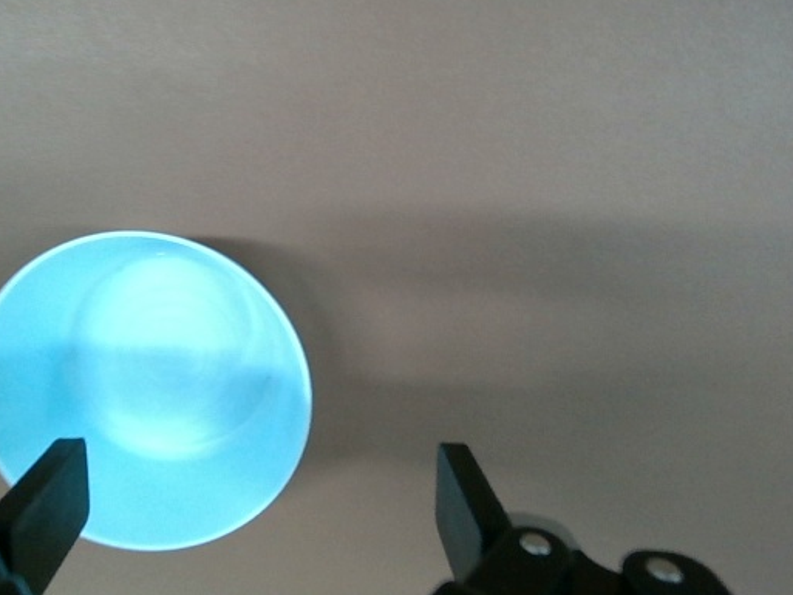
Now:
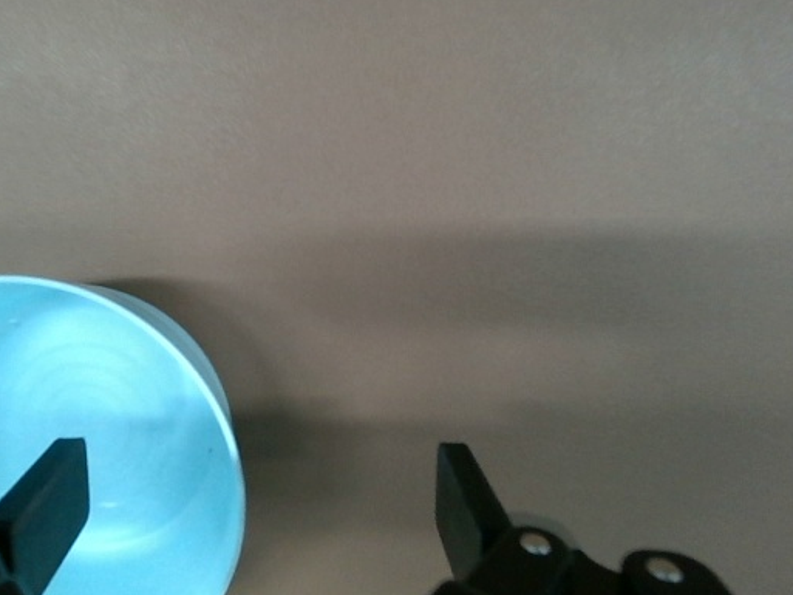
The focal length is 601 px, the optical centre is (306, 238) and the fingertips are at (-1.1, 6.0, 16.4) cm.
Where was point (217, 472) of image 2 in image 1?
[275, 395]
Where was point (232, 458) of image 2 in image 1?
[289, 386]
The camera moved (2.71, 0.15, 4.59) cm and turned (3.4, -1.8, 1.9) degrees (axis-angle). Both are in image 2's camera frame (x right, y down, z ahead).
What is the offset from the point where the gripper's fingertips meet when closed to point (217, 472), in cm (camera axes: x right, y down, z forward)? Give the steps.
Match in image 1: (275, 395)
Lens distortion: small
With the camera's turn undone = (275, 395) rotated by (-3.4, 1.8, -1.9) degrees = (299, 434)
Disparity in x = 299 - 217 = 82 px
Pixels from centre = 299 - 306 = -7 px
Depth = (focal length × move right - pixels from centre × move ahead) / disparity = (601 × 2.71 - (-7) × 4.59) / 82 = (1628.71 - (-32.13)) / 82 = 1660.84 / 82 = 20.3 cm
Right of the camera = (x - centre x) × depth / focal length = (217 - 306) × 20.3 / 601 = -3.0 cm
Down from the camera = (y - centre y) × depth / focal length = (472 - 238) × 20.3 / 601 = 7.9 cm
Offset = (right, down, depth) - fingertips = (-3.0, 7.9, 20.3) - (-1.1, 6.0, 16.4) = (-1.9, 1.9, 3.9) cm
If I closed now, would that point be between the fingertips? no
